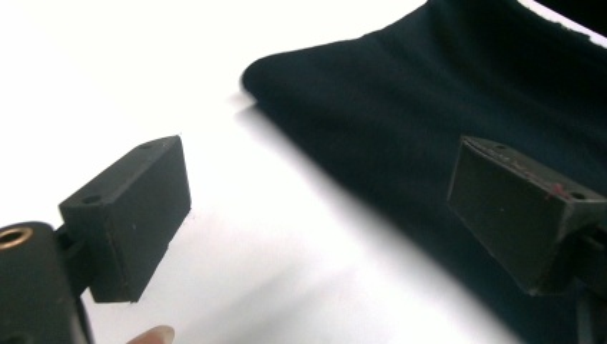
Q: What depth would a depth sensor at the camera report for the sweater seen at (400, 108) in mm? Answer in a sentence.
A: Seen from the camera, the sweater seen at (400, 108) lies at a depth of 212 millimetres.
Q: What depth would a depth sensor at the camera report for the point at (141, 232) in mm? Answer in a sentence.
A: Seen from the camera, the point at (141, 232) lies at a depth of 75 millimetres.
Q: What depth would a depth sensor at the camera report for the point at (26, 164) in mm? Answer in a sentence.
A: Seen from the camera, the point at (26, 164) lies at a depth of 151 millimetres.
Q: What depth would a depth sensor at the camera report for the white sheet seen at (108, 70) in mm? Answer in a sentence.
A: Seen from the camera, the white sheet seen at (108, 70) lies at a depth of 201 millimetres.
